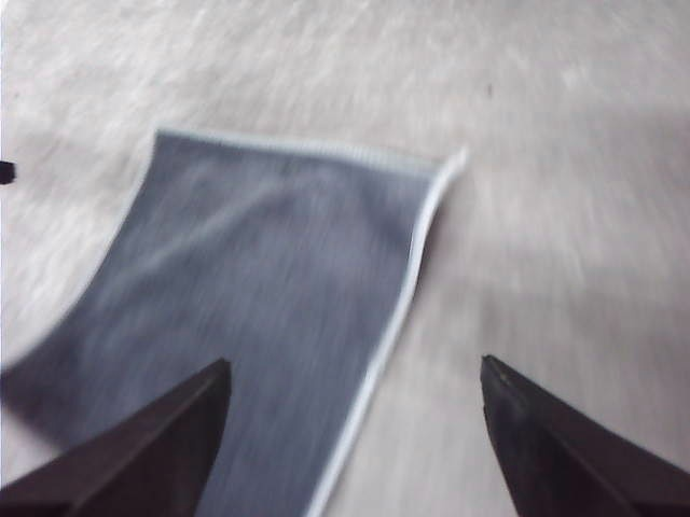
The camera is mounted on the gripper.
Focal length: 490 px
<question>Guess how far the point at <469, 451> is from the lens. (Unit: cm)</question>
<answer>19.5 cm from the camera.</answer>
<question>Quick check: how far is the cloth at pixel <260, 292> from the point at <490, 228> in cm?</question>
<answer>My estimate is 13.3 cm.</answer>
<question>Who's farther from the camera here, the cloth at pixel <260, 292> or the point at <490, 228>?</question>
<answer>The cloth at pixel <260, 292> is more distant.</answer>
<question>The point at <628, 263> closer than 30 cm to the lens?</question>
<answer>yep</answer>
<question>Compute the depth of the point at <343, 462> in camera coordinates. (Unit: cm)</question>
<answer>It's roughly 21.9 cm from the lens.</answer>
<question>What's the camera's distance to the point at <619, 40> in cm?</question>
<answer>22.6 cm.</answer>
<question>What's the depth of the point at <421, 167> in this frame in cm?</question>
<answer>Its depth is about 25.5 cm.</answer>
<question>Give me the depth of the point at <63, 163>. (Unit: cm)</question>
<answer>I'd estimate 45.8 cm.</answer>
